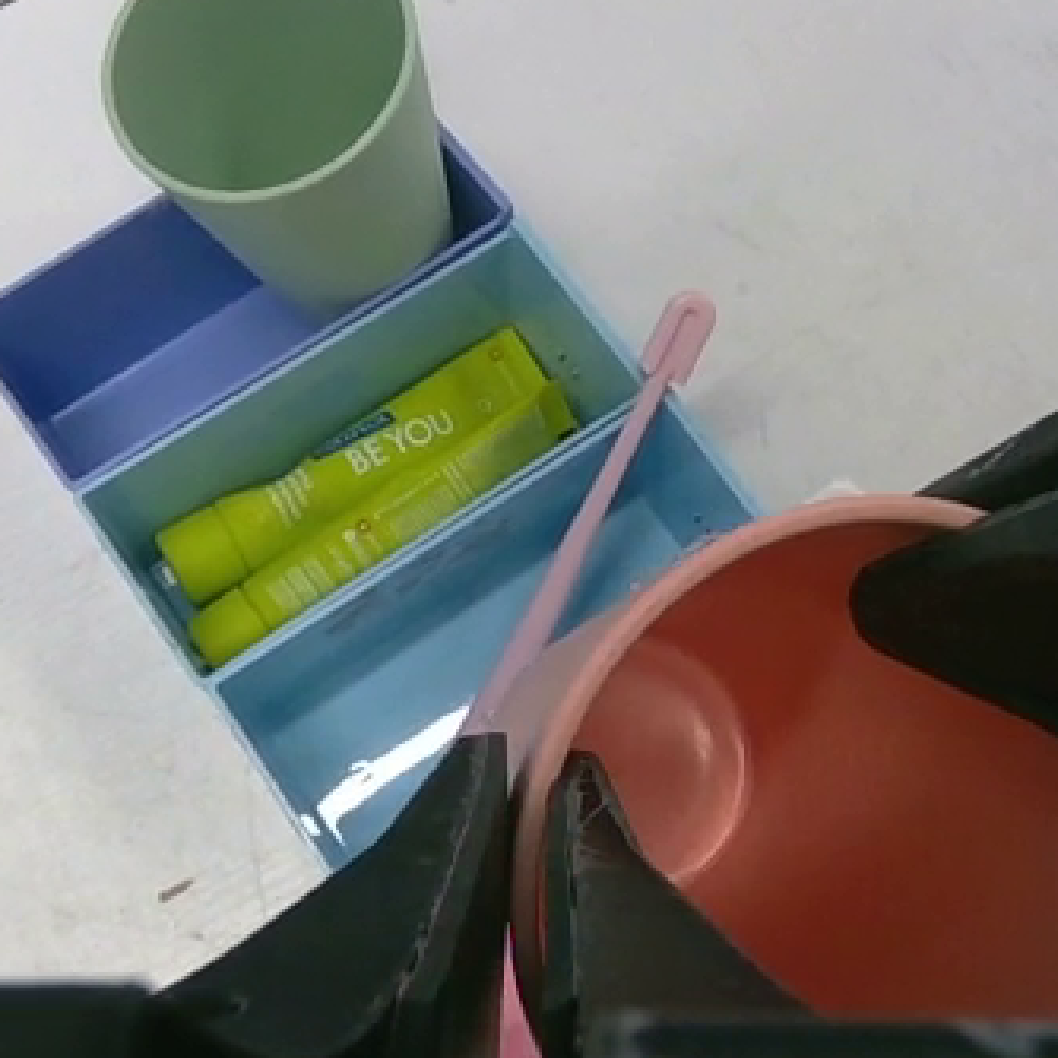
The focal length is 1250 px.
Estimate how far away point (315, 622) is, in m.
0.369
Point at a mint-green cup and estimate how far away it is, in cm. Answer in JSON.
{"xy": [270, 93], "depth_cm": 39.1}
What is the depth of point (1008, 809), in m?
0.176
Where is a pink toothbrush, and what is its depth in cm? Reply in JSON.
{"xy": [606, 473], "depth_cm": 38.8}
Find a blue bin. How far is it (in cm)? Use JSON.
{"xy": [106, 350], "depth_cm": 44.4}
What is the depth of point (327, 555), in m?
0.413
